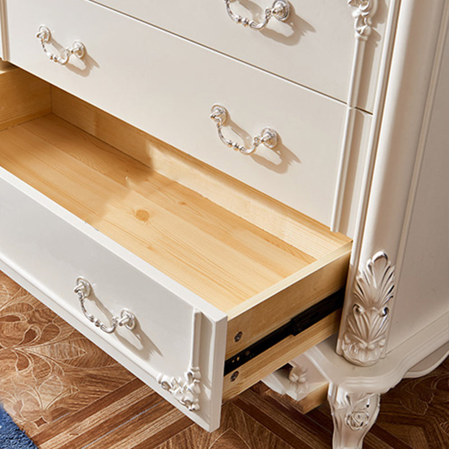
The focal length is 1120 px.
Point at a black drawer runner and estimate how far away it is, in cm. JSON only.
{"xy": [287, 330], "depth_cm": 172.1}
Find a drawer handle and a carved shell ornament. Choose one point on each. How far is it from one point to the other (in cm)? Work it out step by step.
Drawer handle: at (257, 140), depth ≈ 175.8 cm
Carved shell ornament: at (370, 312), depth ≈ 175.8 cm
Gap in the image plane ≈ 32.3 cm
Depth gap = 175.8 − 175.8 = 0.0 cm
Straight-line distance = √(gap in the image plane² + depth gap²) = √(32.3² + 0.0²) = 32.3 cm
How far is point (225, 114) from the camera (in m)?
1.793
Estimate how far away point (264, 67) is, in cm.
170.5
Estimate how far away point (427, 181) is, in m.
1.682
